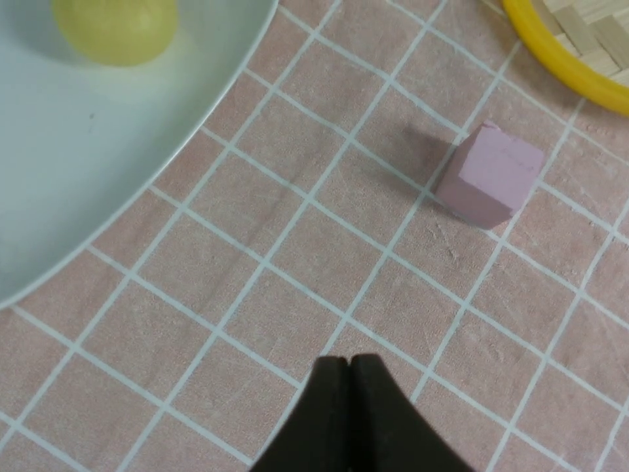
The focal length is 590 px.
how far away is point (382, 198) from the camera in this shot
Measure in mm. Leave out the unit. 306
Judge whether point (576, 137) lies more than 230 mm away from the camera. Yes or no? yes
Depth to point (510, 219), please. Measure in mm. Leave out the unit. 286
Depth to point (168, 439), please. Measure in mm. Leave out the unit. 266
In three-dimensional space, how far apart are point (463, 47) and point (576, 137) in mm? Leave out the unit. 80
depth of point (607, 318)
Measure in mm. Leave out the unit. 306
